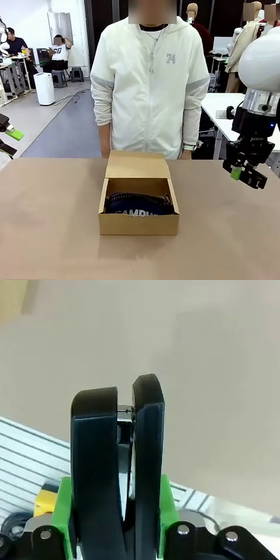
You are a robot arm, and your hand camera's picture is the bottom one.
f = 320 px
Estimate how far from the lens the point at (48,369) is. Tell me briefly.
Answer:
Estimated at 36.9 cm.
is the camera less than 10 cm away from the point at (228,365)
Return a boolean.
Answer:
false
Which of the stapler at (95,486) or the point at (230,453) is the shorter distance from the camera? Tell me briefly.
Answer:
Should be the stapler at (95,486).
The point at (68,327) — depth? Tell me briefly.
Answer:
Around 34.3 cm.
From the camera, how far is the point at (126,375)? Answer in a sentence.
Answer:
That's 36.6 cm.
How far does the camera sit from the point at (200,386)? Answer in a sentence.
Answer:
That's 36.6 cm.
